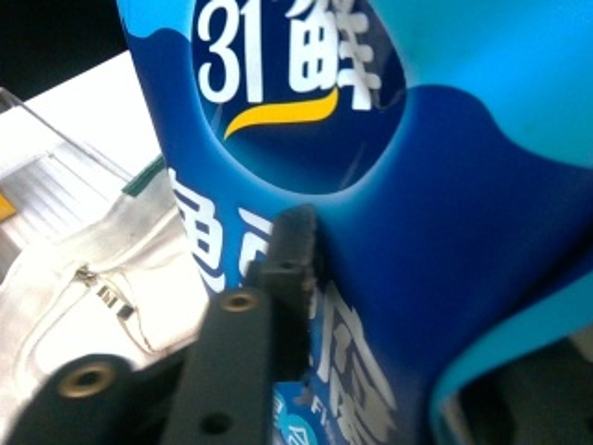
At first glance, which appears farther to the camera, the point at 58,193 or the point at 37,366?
the point at 58,193

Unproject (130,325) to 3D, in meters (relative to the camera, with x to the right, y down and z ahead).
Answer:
(-0.088, 0.055, 0.217)

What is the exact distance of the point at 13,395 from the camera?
0.625 ft

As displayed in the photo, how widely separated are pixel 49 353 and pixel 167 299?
6.6cm

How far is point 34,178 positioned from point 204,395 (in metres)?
0.439

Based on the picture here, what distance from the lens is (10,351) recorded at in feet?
0.656

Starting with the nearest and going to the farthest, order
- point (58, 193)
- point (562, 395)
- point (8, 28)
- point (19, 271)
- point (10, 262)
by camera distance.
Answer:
1. point (562, 395)
2. point (19, 271)
3. point (10, 262)
4. point (58, 193)
5. point (8, 28)

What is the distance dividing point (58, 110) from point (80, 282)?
14.24 inches

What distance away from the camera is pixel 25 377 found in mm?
202

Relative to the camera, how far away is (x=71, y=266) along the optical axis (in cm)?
21.3

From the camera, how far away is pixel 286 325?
0.251ft

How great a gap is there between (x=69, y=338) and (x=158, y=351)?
0.047m

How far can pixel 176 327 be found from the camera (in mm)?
219

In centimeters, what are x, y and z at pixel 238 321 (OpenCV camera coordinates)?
(-1.0, 1.7, 6.8)

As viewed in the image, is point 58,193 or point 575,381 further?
point 58,193

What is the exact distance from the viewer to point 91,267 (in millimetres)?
215

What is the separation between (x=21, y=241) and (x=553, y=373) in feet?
1.328

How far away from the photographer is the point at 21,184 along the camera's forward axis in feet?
1.326

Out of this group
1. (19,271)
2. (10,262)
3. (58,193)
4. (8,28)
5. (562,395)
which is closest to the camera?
(562,395)

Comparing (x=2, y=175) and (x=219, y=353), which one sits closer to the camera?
(x=219, y=353)

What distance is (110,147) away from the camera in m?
0.430

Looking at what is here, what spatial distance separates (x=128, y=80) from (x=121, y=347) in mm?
413

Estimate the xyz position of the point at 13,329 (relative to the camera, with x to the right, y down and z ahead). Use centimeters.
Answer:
(-13.9, 5.3, 20.1)
